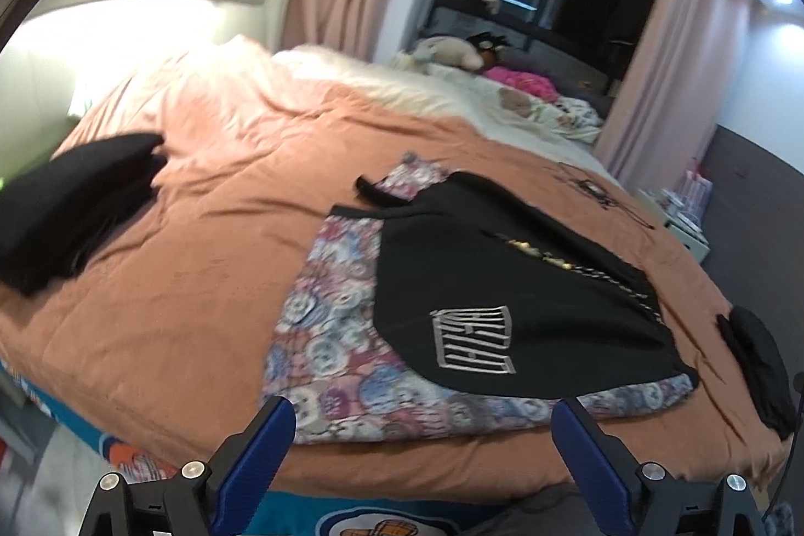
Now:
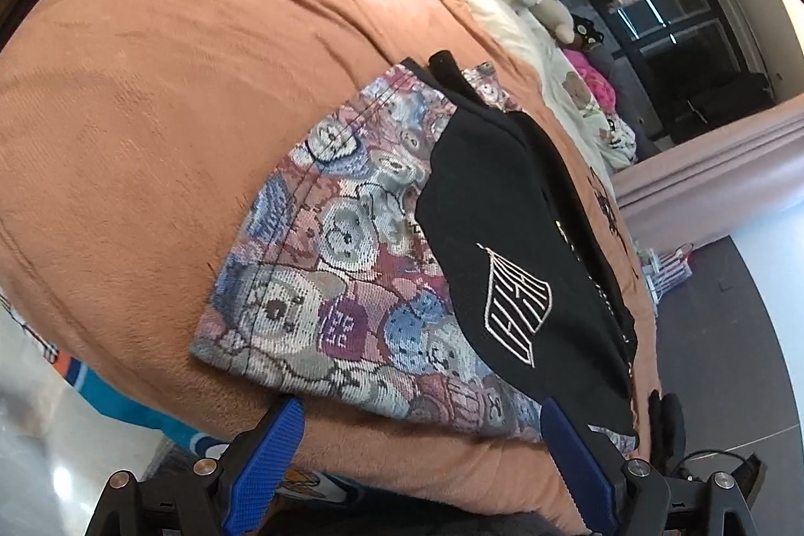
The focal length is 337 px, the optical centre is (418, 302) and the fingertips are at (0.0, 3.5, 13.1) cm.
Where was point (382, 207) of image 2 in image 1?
[344, 329]
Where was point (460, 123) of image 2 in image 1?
[388, 232]
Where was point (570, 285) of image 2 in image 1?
[539, 293]
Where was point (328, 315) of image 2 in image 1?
[323, 401]
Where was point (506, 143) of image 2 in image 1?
[429, 222]
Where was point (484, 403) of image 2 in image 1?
[447, 414]
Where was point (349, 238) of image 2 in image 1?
[327, 357]
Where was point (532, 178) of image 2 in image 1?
[469, 230]
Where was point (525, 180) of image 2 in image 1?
[462, 237]
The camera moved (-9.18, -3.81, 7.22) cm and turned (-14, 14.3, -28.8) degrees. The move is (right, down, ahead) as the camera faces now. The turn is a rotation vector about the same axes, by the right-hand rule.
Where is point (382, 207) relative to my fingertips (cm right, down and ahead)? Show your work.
Match in image 1: (344, 329)
Lens distortion: small
Corrected for the turn = (344, 329) rotated by (14, -14.3, 28.8) degrees = (266, 181)
Shift in x = 266 - 382 = -116 px
Pixels from centre = 266 - 418 = -152 px
Depth = (focal length · move right - pixels from centre · move ahead) / shift = (337 · (-9.18) - (-152) · 7.22) / (-116) = (-3093.66 - (-1097.44)) / (-116) = -1996.22 / (-116) = 17.2 cm
Right of the camera ≈ -1.9 cm
Down from the camera ≈ -5.0 cm
From the fingertips = (right, down, depth) - fingertips = (-1.9, -5.0, 17.2) - (0.0, 3.5, 13.1) = (-1.9, -8.5, 4.1) cm
Between the fingers? no
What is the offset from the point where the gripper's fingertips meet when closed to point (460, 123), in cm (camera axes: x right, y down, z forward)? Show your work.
Match in image 1: (388, 232)
Lens distortion: large, but it has little effect on this depth
Corrected for the turn = (388, 232) rotated by (14, -14.3, 28.8) degrees = (362, 108)
Shift in x = 362 - 460 = -98 px
Pixels from centre = 362 - 418 = -56 px
Depth = (focal length · move right - pixels from centre · move ahead) / shift = (337 · (-9.18) - (-56) · 7.22) / (-98) = (-3093.66 - (-404.32)) / (-98) = -2689.34 / (-98) = 27.4 cm
Right of the camera ≈ 3.9 cm
Down from the camera ≈ -16.3 cm
From the fingertips = (right, down, depth) - fingertips = (3.9, -16.3, 27.4) - (0.0, 3.5, 13.1) = (3.9, -19.8, 14.3) cm
Between the fingers? no
